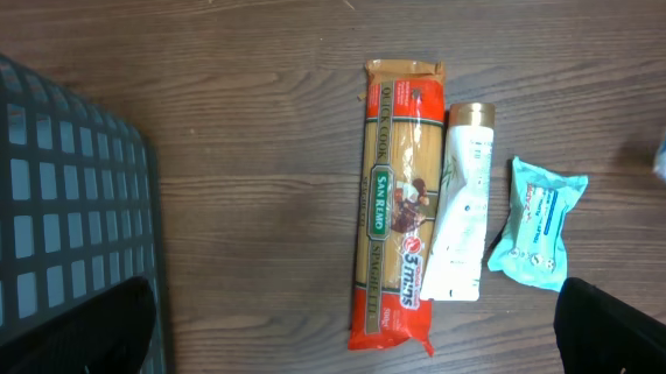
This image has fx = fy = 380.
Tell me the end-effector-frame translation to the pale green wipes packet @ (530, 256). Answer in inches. right 7.5 inches / down 7.4 inches / forward 9.6 inches
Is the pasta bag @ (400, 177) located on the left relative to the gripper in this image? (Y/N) N
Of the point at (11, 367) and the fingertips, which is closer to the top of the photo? the fingertips
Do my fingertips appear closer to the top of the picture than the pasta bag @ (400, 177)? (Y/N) N
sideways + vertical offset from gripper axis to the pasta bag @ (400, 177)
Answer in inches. right 2.2 inches / down 4.6 inches
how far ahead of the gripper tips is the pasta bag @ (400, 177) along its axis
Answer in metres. 0.285 metres
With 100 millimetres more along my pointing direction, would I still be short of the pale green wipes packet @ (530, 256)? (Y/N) Y
